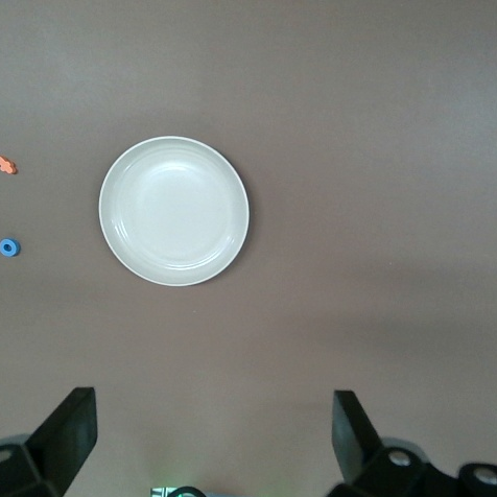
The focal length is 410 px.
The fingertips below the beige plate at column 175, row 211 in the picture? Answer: Yes
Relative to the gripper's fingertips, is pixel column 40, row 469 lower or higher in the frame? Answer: Lower
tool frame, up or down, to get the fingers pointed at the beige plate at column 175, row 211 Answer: Up
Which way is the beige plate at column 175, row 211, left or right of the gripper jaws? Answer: Left
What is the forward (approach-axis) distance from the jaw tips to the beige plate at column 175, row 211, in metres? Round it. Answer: 0.40 m
